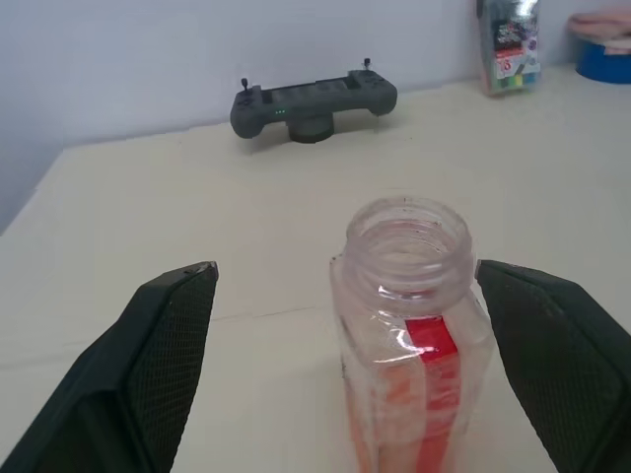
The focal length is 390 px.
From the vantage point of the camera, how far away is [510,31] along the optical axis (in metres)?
0.53

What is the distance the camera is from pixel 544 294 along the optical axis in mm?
75

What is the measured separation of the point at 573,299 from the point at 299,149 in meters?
0.45

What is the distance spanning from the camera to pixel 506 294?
0.09 metres

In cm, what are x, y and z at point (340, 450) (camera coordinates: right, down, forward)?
(1.3, 11.4, 20.6)

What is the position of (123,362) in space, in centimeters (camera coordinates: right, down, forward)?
(-3.0, 1.9, 6.0)

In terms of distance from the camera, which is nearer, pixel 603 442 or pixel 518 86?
pixel 603 442

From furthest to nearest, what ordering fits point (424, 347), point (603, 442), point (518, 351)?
point (424, 347) > point (518, 351) > point (603, 442)

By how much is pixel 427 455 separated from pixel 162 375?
130 millimetres

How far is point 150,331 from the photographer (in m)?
0.07

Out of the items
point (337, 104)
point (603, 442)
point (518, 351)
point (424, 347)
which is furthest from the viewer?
point (337, 104)

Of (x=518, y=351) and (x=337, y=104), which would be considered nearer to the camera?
(x=518, y=351)

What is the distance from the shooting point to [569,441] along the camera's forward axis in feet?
0.22

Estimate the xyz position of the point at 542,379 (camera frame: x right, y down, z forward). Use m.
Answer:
(0.044, 0.027, 0.074)

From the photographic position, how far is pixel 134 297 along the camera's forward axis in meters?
0.07

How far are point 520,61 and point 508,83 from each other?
3.2cm

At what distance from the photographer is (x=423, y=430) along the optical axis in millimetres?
138

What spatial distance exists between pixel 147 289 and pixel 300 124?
0.45 metres

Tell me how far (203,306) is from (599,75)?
0.69m

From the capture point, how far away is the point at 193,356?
0.274 feet

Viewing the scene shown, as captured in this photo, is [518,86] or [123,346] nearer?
[123,346]

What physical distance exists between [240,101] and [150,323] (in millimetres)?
476

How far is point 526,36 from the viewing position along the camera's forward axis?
53.1 cm
